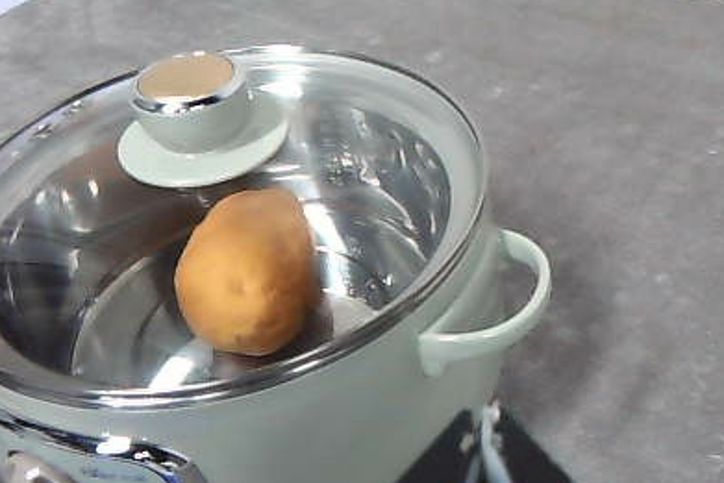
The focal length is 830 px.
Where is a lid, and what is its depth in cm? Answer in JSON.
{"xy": [63, 234], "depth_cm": 40.1}
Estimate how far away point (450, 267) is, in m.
0.334
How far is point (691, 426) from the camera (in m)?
0.432
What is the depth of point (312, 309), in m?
0.427
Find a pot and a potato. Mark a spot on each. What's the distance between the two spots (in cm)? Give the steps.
Pot: pixel (137, 439), depth ≈ 30.1 cm
Potato: pixel (249, 291), depth ≈ 38.5 cm
Difference across the image ≈ 5.4 cm
Depth difference = 38.5 − 30.1 = 8.4 cm
Total distance = √(difference across the image² + depth difference²) = √(5.4² + 8.4²) = 10.0 cm
